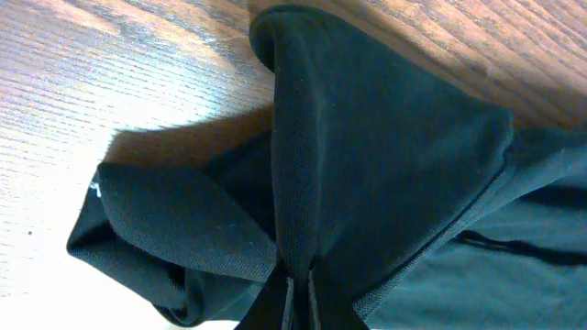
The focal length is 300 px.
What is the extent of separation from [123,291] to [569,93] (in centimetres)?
36.8

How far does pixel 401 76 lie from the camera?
0.19m

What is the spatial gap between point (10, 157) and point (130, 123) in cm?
6.7

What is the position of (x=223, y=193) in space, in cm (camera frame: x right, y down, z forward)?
(-4.5, 1.8, 18.7)

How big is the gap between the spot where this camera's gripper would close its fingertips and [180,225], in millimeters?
102

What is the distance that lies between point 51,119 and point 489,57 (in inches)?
10.64

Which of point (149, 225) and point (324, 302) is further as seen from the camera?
point (149, 225)

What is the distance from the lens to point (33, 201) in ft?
0.58

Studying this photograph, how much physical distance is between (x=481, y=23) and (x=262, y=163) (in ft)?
0.55

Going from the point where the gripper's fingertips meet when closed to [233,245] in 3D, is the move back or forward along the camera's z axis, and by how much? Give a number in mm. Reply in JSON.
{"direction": "forward", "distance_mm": 82}

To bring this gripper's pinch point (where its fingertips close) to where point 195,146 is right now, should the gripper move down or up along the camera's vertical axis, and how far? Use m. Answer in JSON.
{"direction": "up", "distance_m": 0.046}

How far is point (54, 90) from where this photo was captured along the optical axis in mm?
154

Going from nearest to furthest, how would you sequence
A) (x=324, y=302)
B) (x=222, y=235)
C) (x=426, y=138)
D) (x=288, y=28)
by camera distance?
1. (x=324, y=302)
2. (x=288, y=28)
3. (x=222, y=235)
4. (x=426, y=138)

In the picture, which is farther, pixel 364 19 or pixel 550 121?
pixel 550 121

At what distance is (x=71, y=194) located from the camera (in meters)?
0.18

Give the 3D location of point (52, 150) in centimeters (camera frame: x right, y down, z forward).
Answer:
(-13.7, -0.8, 16.6)

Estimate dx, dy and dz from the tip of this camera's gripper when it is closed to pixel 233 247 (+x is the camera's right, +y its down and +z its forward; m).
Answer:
(-0.036, 0.015, 0.082)

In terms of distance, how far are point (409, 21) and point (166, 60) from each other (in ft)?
0.47

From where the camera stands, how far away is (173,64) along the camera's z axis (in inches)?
6.36

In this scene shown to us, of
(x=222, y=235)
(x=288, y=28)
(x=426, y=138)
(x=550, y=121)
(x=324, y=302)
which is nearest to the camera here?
(x=324, y=302)

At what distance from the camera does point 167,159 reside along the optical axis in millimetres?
182

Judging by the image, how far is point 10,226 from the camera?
0.18m

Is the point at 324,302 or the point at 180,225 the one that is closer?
the point at 324,302

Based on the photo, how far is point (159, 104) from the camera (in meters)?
0.17

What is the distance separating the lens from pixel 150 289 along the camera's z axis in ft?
0.64

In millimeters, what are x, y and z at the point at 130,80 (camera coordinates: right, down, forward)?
(-89, -46, 160)

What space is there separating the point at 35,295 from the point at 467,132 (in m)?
0.32
